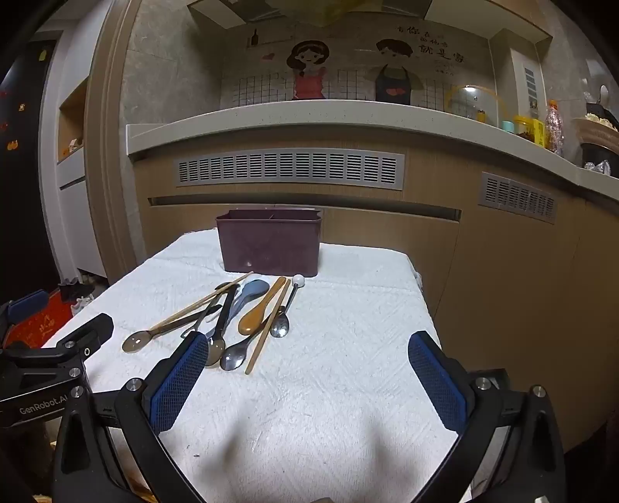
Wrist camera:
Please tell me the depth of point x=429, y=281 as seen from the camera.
54.5 centimeters.
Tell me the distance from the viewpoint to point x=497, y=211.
43.0 centimeters.
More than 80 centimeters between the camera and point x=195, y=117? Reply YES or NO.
NO.
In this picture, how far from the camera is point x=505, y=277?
48.5 centimeters.
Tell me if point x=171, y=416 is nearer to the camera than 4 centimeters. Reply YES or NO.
NO.
